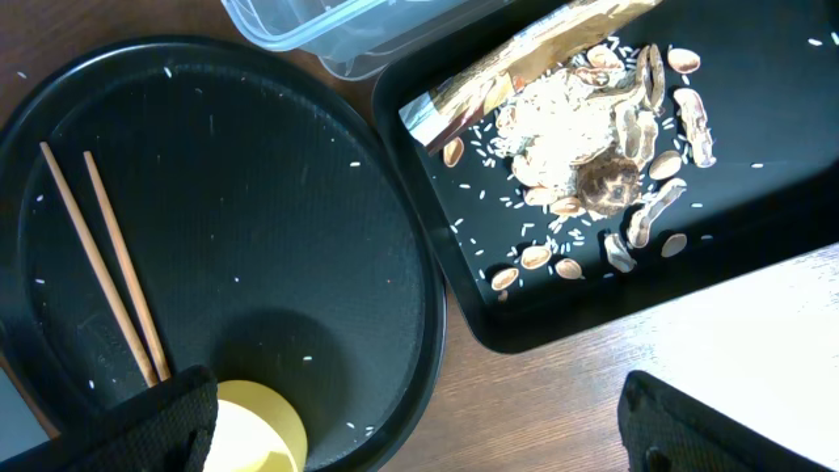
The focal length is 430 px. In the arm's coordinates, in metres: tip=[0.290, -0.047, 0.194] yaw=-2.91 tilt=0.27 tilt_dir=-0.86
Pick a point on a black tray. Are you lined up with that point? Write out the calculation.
Black tray: pixel (764, 79)
Where the gripper would land: (454, 233)
Error right in the image ≈ 0.177 m
Error up in the image ≈ 0.095 m
Image right, in the arm's axes = (cos(yaw), sin(yaw)) = (cos(-2.91), sin(-2.91)) = (-0.973, -0.230)
Image up, in the arm's axes = (-sin(yaw), cos(yaw)) = (0.230, -0.973)
Move = error right * image right + error up * image up = 0.177 * (-0.973, -0.230) + 0.095 * (0.230, -0.973) = (-0.150, -0.133) m
New position = tip + move = (0.290, -0.047) + (-0.150, -0.133) = (0.140, -0.180) m
Length of the move = sqrt((-0.150)^2 + (-0.133)^2) = 0.200 m
Lined up (within 0.02 m)? 0.200 >= 0.02, so no
